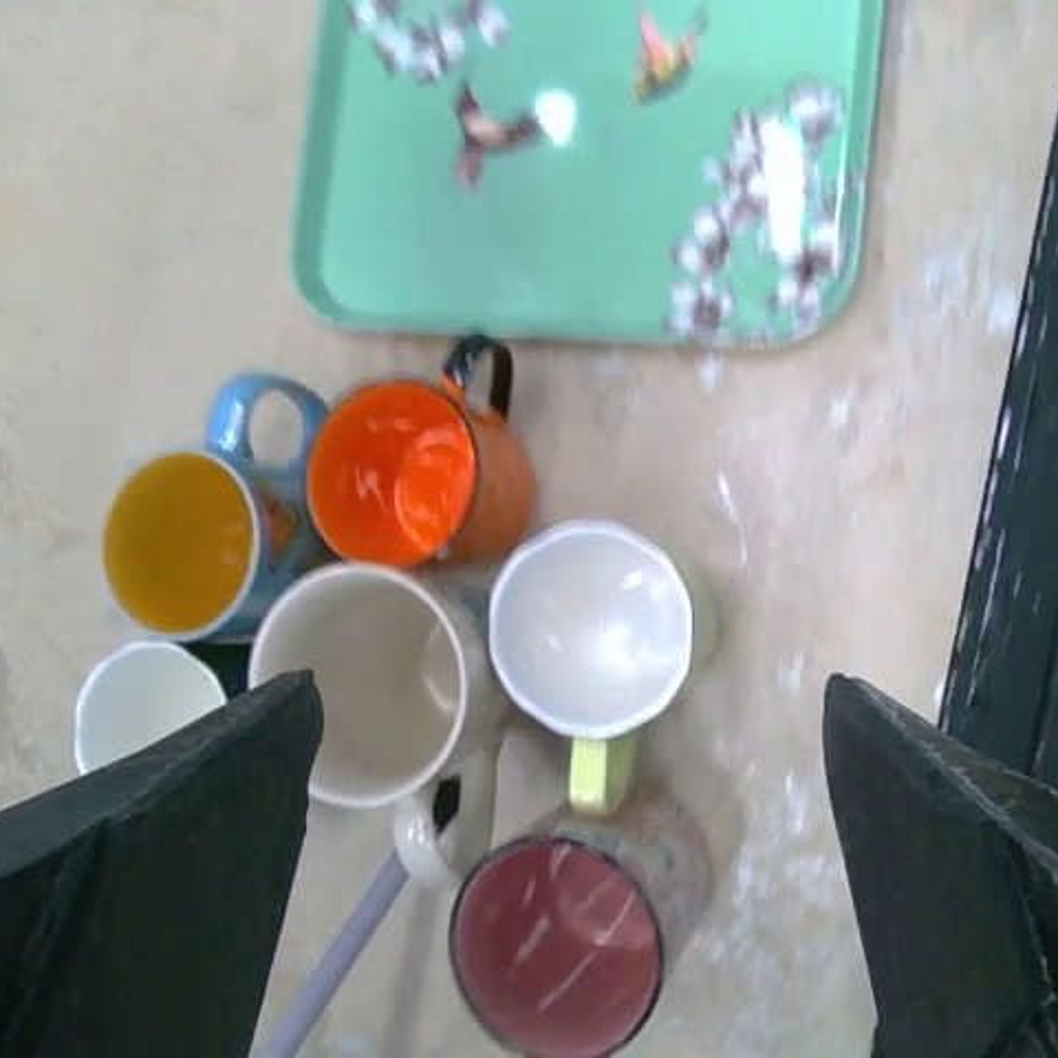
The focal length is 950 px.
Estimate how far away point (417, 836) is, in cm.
36.5
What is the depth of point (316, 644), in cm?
38.8
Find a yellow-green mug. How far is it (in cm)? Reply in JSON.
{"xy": [602, 622], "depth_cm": 39.4}
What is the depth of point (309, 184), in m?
0.530
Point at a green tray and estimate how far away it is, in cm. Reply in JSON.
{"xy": [635, 210], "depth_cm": 48.9}
